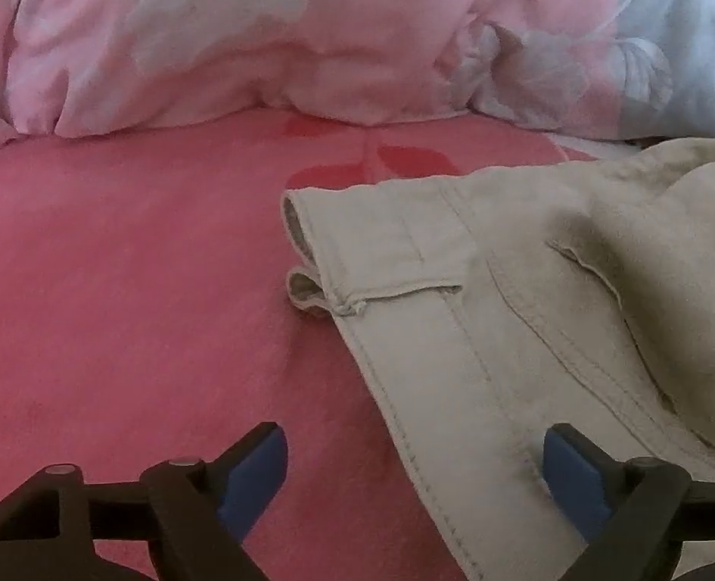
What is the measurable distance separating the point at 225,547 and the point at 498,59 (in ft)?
1.12

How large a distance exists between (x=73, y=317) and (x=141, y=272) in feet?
0.13

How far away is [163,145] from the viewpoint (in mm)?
332

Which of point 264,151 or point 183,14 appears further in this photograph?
point 264,151

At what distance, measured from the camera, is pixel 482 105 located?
1.233 feet

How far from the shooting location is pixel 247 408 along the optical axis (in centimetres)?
19.2

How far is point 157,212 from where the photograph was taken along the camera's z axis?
11.07 inches

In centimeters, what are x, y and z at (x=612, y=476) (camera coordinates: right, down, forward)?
(4.8, 3.6, 9.6)

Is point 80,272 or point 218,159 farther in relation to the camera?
point 218,159

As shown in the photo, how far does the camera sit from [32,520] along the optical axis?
3.16 inches

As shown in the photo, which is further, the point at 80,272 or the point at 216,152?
the point at 216,152

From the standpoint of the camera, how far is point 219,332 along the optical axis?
0.720 feet

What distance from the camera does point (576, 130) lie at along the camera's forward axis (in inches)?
14.49

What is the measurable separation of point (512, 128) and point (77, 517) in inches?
14.57

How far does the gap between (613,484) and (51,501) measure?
10.4 centimetres

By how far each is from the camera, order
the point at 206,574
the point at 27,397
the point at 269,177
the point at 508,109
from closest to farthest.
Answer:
the point at 206,574 → the point at 27,397 → the point at 269,177 → the point at 508,109

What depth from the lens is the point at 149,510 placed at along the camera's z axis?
0.286 feet

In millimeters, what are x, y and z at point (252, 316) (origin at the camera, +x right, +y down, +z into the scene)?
(-43, 10, 226)

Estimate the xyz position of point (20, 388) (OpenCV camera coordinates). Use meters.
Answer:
(-0.136, 0.037, 0.195)

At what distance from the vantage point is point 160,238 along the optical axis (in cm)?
26.5

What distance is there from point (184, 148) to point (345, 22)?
0.12 m

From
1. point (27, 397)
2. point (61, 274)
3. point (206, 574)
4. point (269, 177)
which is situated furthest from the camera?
point (269, 177)
